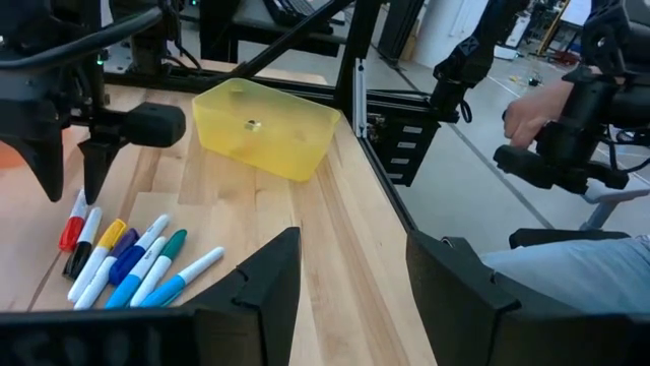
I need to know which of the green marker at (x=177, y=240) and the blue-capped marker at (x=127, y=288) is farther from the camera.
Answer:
green marker
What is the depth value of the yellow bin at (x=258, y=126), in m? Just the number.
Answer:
0.422
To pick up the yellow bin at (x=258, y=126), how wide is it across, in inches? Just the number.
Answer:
7.2
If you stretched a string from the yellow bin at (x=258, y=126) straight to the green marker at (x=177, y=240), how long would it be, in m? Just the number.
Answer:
0.175
